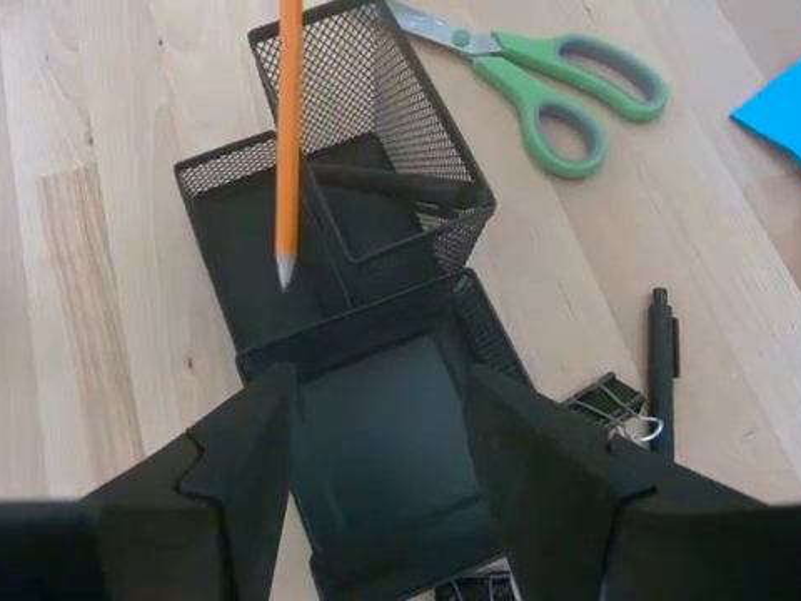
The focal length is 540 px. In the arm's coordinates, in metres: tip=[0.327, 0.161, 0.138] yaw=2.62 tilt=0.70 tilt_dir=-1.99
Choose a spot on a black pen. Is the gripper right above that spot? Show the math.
Black pen: at (663, 374)
Going straight down, the gripper lands at: (394, 446)
Gap right in the picture ≈ 0.126 m
Gap up in the picture ≈ 0.032 m
Picture right, in the arm's axes = (cos(yaw), sin(yaw)) = (cos(2.62), sin(2.62)) = (-0.867, 0.498)
Picture up, in the arm's axes = (-sin(yaw), cos(yaw)) = (-0.498, -0.867)
Move = gap right × picture right + gap up × picture up = 0.126 × (-0.867, 0.498) + 0.032 × (-0.498, -0.867) = (-0.125, 0.035) m
Goal = tip + move = (0.327, 0.161) + (-0.125, 0.035) = (0.202, 0.196) m
Length of the move = √((-0.125)² + 0.035²) = 0.130 m
Lined up (within 0.02 m)? 0.130 ≥ 0.02, so no
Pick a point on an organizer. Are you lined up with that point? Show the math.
Organizer: at (354, 139)
Going straight down, the gripper lands at: (394, 446)
Gap right in the picture ≈ -0.016 m
Gap up in the picture ≈ 0.157 m
Picture right, in the arm's axes = (cos(yaw), sin(yaw)) = (cos(2.62), sin(2.62)) = (-0.867, 0.498)
Picture up, in the arm's axes = (-sin(yaw), cos(yaw)) = (-0.498, -0.867)
Move = gap right × picture right + gap up × picture up = -0.016 × (-0.867, 0.498) + 0.157 × (-0.498, -0.867) = (-0.064, -0.144) m
Goal = tip + move = (0.327, 0.161) + (-0.064, -0.144) = (0.263, 0.017) m
Length of the move = √((-0.064)² + (-0.144)²) = 0.158 m
Lined up (within 0.02 m)? 0.158 ≥ 0.02, so no
